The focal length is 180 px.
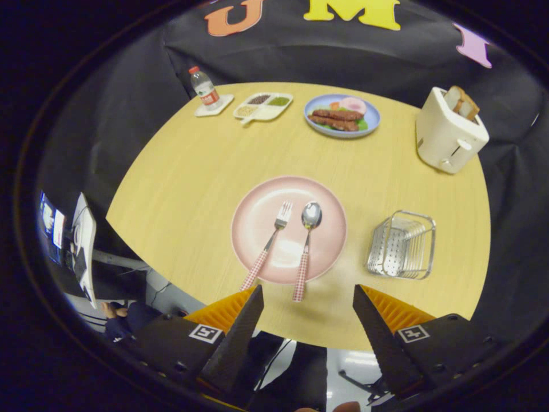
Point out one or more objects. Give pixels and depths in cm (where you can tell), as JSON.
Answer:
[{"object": "white coaster", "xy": [214, 106], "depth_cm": 49.5}, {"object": "table", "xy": [183, 171], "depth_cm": 42.0}, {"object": "white toaster", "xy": [449, 134], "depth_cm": 19.5}, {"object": "divided white dish", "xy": [263, 105], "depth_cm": 46.3}, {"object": "water bottle", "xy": [204, 87]}, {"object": "spoon", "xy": [307, 246], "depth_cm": 28.6}]

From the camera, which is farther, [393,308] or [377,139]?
[377,139]

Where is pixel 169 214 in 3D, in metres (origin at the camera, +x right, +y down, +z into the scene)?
(-0.247, 0.020, 0.376)

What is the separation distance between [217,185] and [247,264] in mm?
200

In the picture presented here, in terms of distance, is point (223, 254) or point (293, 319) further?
point (223, 254)

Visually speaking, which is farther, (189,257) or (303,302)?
(189,257)

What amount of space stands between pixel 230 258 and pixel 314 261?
0.147m

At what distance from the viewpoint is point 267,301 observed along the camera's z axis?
266mm

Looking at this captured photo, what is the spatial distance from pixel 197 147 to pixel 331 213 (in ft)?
1.310

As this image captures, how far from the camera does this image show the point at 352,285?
25.1cm

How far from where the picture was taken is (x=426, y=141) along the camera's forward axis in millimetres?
268

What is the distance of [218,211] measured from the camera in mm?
353

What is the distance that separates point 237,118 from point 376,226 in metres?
0.484

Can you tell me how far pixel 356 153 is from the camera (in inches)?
13.93

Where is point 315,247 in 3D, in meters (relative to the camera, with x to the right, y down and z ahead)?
(0.065, 0.077, 0.286)

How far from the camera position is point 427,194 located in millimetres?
283

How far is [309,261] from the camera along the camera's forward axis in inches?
10.94

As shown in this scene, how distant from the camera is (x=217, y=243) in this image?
325mm
